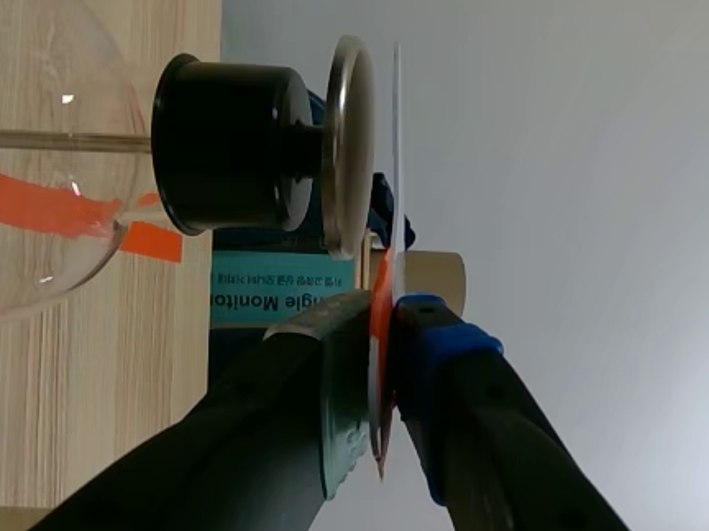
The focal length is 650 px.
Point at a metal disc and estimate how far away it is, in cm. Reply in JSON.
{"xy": [350, 141], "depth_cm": 13.1}
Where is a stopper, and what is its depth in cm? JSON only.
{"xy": [235, 143], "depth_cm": 12.5}
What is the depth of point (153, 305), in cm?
39.5
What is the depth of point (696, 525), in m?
1.804
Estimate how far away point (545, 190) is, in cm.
104.7
